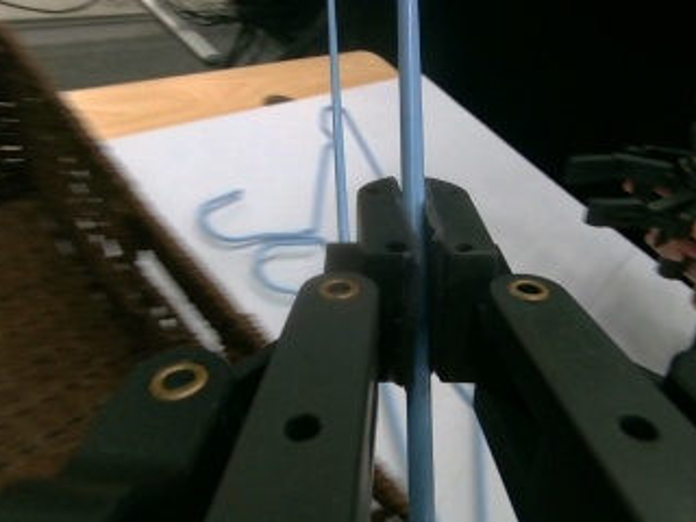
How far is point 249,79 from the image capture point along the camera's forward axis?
586mm

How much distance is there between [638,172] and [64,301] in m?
0.462

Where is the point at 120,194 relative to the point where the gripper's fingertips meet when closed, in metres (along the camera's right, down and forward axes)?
(-0.127, -0.029, 0.141)

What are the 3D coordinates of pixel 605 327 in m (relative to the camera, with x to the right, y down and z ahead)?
(0.266, 0.068, 0.469)

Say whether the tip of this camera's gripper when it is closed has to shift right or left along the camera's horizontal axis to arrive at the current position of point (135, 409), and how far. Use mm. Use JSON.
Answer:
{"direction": "left", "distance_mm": 37}

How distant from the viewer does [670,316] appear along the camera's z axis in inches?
20.30

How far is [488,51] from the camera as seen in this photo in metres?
1.165

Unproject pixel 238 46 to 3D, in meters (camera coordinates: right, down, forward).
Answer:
(-0.427, -0.840, 1.873)

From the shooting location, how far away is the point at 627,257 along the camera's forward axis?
0.565 metres

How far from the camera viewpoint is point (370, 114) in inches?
23.12

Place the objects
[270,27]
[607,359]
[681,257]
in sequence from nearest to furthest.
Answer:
[607,359]
[681,257]
[270,27]

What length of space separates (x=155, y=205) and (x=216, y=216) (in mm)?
47

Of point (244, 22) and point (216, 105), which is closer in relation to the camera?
point (216, 105)

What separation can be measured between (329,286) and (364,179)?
0.429 m

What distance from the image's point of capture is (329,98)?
0.579 meters

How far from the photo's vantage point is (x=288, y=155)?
0.483m

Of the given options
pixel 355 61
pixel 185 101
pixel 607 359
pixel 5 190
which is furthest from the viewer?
pixel 355 61

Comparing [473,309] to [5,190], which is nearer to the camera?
[473,309]

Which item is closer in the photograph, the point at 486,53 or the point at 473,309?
the point at 473,309

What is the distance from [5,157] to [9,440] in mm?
194

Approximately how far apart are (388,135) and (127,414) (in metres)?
0.543

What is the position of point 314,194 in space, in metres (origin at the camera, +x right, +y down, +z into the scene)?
(-0.032, -0.064, 0.458)

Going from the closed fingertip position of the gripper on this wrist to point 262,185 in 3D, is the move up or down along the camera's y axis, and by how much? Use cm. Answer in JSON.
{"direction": "up", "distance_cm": 6.5}

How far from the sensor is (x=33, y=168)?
1.077 ft

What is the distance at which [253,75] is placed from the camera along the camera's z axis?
23.41 inches

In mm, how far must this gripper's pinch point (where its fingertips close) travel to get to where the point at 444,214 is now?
13

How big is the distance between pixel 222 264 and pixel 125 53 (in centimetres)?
156.9
